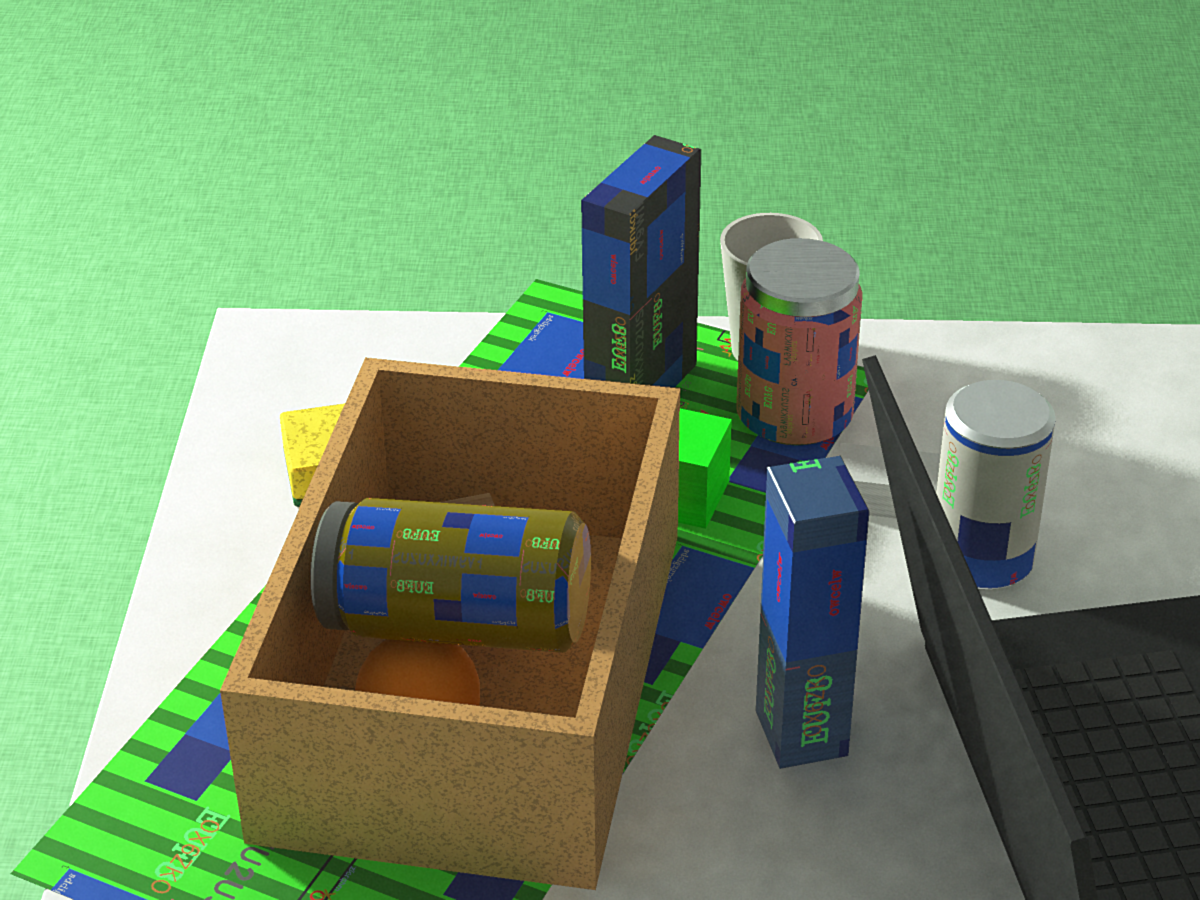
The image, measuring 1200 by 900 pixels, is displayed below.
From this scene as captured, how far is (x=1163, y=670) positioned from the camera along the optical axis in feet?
4.441

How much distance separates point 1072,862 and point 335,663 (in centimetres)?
53.9

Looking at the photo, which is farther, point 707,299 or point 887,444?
point 707,299

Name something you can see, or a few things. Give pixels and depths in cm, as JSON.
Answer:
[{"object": "box", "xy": [643, 267], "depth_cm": 148.6}, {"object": "can", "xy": [996, 477], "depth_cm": 136.8}]

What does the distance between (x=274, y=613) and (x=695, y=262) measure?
0.454 metres

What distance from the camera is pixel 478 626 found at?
1.240 meters

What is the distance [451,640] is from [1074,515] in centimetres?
45.9

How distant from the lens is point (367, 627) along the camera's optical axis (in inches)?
49.51

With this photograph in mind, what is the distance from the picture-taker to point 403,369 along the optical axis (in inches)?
55.70

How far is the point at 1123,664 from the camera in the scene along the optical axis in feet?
4.455

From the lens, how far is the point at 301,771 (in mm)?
1224

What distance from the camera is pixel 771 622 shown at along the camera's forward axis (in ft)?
4.184

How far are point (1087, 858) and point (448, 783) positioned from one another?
0.369 meters

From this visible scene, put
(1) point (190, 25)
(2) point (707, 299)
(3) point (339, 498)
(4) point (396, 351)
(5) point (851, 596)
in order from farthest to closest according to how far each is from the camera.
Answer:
1. (1) point (190, 25)
2. (2) point (707, 299)
3. (4) point (396, 351)
4. (3) point (339, 498)
5. (5) point (851, 596)

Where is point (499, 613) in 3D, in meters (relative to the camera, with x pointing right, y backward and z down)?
(-0.055, -1.232, 0.089)

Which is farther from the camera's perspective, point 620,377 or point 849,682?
point 620,377

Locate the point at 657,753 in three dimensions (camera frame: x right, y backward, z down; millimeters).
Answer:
(34, -1322, 177)

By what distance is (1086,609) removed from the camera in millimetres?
1397
